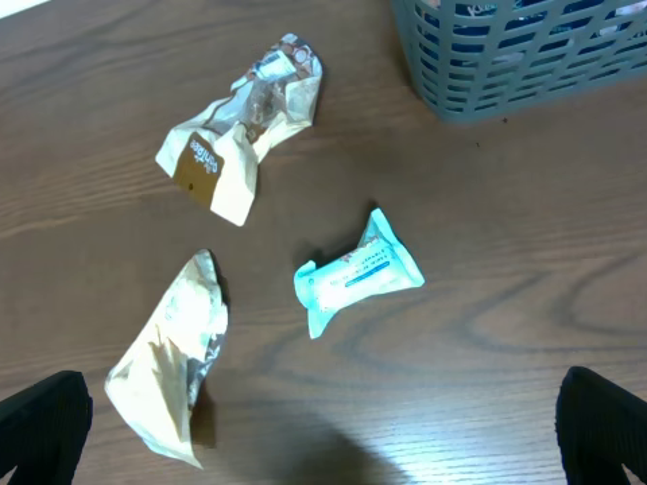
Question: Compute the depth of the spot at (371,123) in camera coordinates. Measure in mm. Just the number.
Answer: 494

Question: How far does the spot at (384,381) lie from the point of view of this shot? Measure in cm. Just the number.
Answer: 43.7

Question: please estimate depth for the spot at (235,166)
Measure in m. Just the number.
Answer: 0.465

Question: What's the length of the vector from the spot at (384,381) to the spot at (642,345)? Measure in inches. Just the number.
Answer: 9.2

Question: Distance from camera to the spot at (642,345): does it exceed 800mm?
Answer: Nope.

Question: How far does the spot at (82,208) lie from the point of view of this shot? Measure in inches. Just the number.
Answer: 21.0

